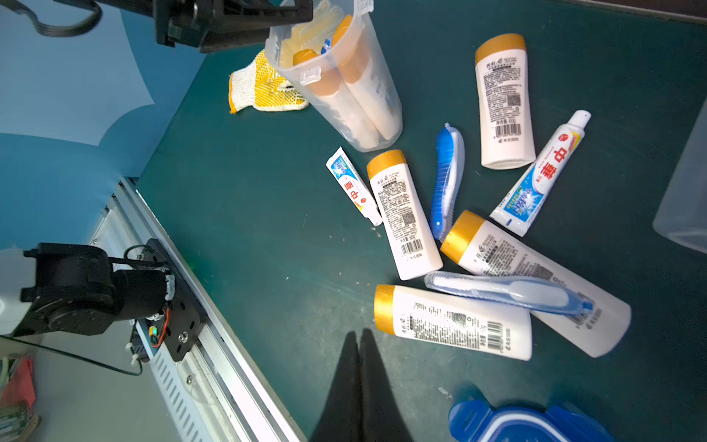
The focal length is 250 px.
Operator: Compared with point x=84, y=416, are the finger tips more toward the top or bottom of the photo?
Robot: Top
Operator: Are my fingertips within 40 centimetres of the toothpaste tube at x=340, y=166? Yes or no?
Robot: Yes
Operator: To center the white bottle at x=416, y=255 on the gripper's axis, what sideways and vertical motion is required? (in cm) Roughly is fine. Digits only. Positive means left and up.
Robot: [-5, -5]
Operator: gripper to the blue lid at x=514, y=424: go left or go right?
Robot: right
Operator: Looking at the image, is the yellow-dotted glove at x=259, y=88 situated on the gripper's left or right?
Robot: left
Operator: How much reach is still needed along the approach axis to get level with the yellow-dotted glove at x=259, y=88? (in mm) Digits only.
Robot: 374
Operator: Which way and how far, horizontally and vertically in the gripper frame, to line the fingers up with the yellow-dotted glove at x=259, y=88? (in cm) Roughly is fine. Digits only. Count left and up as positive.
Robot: [16, 7]
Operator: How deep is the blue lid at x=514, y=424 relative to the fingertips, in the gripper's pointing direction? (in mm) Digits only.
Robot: 35
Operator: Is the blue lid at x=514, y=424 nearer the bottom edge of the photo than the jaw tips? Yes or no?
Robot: Yes
